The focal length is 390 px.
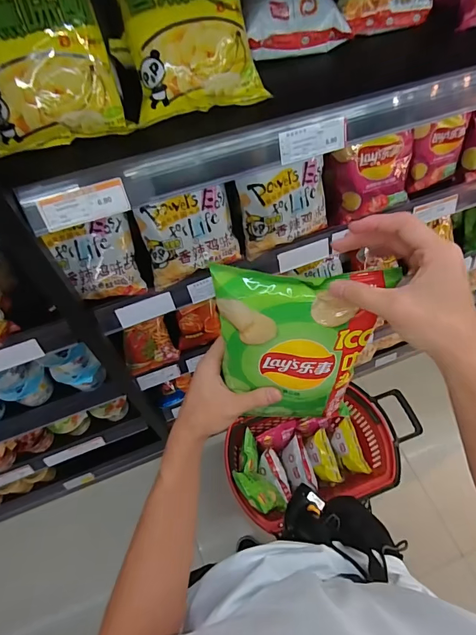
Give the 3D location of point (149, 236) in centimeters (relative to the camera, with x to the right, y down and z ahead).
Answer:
(-13.5, -12.4, 60.6)

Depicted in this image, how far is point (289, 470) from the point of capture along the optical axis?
118.4 cm

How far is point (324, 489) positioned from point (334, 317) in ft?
3.57

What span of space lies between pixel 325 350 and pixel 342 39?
459 millimetres

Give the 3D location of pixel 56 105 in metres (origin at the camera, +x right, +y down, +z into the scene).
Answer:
(-0.200, -0.234, 0.437)

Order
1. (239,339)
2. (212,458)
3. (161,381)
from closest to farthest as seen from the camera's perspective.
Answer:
1. (239,339)
2. (161,381)
3. (212,458)

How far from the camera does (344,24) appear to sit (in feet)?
1.79

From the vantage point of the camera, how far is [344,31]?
1.795 feet

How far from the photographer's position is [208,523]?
1539 millimetres

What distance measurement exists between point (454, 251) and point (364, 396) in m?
0.93

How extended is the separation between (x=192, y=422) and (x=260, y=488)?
68.6 cm

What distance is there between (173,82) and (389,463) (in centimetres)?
103.6

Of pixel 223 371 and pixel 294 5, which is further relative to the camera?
pixel 294 5

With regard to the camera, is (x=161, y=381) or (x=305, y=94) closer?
(x=305, y=94)

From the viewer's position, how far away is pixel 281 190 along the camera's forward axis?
0.60 meters

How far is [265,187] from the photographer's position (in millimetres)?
589

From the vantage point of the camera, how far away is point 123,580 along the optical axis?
1.308ft

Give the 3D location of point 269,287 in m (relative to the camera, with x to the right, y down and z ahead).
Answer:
(0.028, -0.027, 0.355)

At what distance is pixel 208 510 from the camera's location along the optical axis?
1.54 m

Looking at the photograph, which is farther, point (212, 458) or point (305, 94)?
point (212, 458)

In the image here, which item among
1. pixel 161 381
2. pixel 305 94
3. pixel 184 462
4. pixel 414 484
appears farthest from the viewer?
pixel 414 484

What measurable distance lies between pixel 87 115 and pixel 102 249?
0.646 ft

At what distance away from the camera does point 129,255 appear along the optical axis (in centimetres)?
61.9
